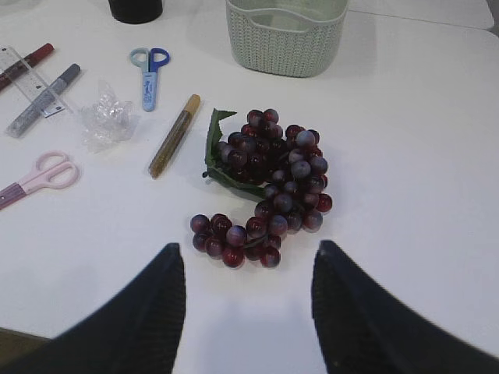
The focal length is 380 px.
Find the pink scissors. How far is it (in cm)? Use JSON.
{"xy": [40, 177], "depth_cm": 40.0}
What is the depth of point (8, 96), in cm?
48.0
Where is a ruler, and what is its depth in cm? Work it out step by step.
Pixel: (30, 83)
Opposite edges: (20, 90), (36, 73)
Span in pixels = sqrt((36 - 20)^2 + (90 - 73)^2) = 23 px
Physical span ≈ 3.1 cm
Distance = focal length * physical span / span in pixels = 380 * 3.1 / 23 = 51.2 cm
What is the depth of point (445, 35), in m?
0.602
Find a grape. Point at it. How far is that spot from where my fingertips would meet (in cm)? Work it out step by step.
Where the fingertips would meet: pixel (247, 252), depth ≈ 12.1 cm
Grape: pixel (236, 234), depth ≈ 33.2 cm
Ahead = object depth - fingertip depth = 33.2 - 12.1 = 21.1 cm
Right of the fingertips ≈ -1.1 cm
Down from the fingertips ≈ 2.9 cm
Total distance = sqrt(ahead^2 + right^2 + down^2) = sqrt(21.1^2 + (-1.1)^2 + 2.9^2) = 21.3 cm
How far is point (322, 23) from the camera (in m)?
0.447
